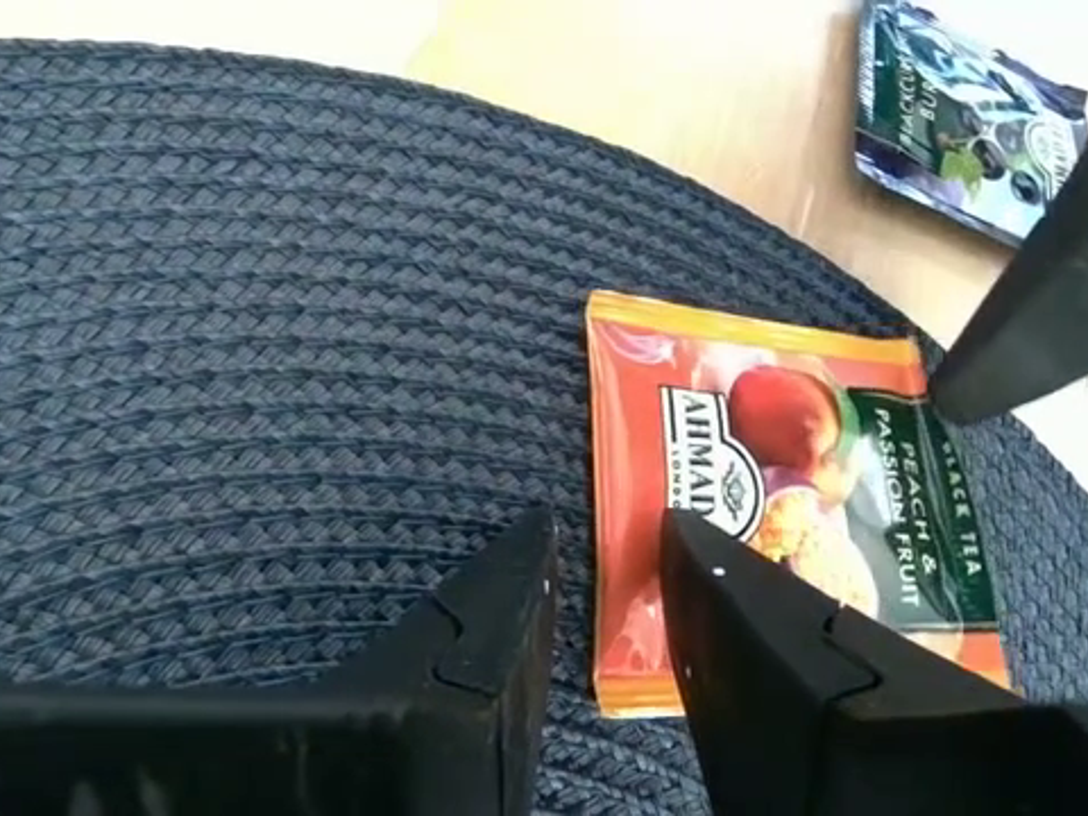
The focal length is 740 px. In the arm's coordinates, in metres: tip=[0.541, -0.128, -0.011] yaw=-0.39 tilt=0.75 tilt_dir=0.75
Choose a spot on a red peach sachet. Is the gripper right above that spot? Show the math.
Red peach sachet: pixel (780, 490)
Spot straight below the gripper: (576, 546)
Error right in the picture ≈ 0.031 m
Error up in the picture ≈ 0.009 m
Picture right, in the arm's axes = (cos(yaw), sin(yaw)) = (cos(-0.39), sin(-0.39)) = (0.925, -0.380)
Picture up, in the arm's axes = (-sin(yaw), cos(yaw)) = (0.380, 0.925)
Move = error right · picture right + error up · picture up = 0.031 · (0.925, -0.380) + 0.009 · (0.380, 0.925) = (0.032, -0.003) m
New position = tip + move = (0.541, -0.128) + (0.032, -0.003) = (0.573, -0.131) m
Length of the move = √(0.032² + (-0.003)²) = 0.032 m
Lined up (within 0.02 m)? 0.032 ≥ 0.02, so no
